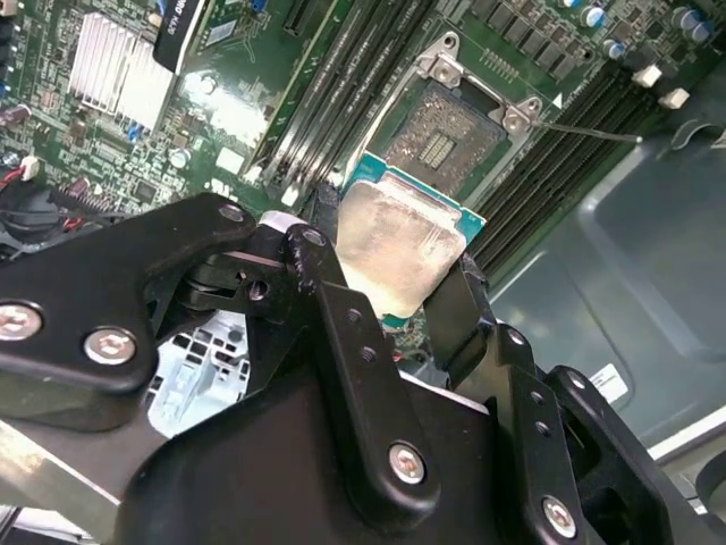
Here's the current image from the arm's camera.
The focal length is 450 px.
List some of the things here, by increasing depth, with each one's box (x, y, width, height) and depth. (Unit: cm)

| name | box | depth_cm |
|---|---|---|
| white plastic part | [633, 64, 29, 25] | 20.8 |
| white plastic part | [659, 87, 31, 23] | 21.4 |
| silver heat sink | [69, 14, 105, 117] | 22.0 |
| green computer motherboard | [0, 0, 721, 219] | 23.6 |
| metal CPU socket | [383, 82, 124, 114] | 24.1 |
| white plastic part | [280, 185, 19, 23] | 24.8 |
| white plastic part | [20, 156, 21, 26] | 25.3 |
| black RAM slot | [470, 65, 187, 210] | 25.8 |
| white plastic part | [147, 311, 105, 126] | 31.2 |

